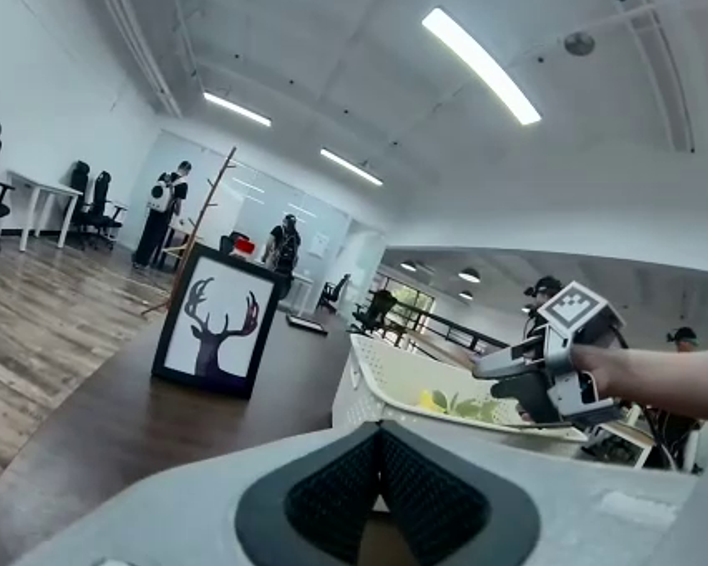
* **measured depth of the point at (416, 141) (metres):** 3.83
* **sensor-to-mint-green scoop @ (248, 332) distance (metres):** not in view
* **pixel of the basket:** (404, 377)
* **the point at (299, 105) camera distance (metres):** 4.06
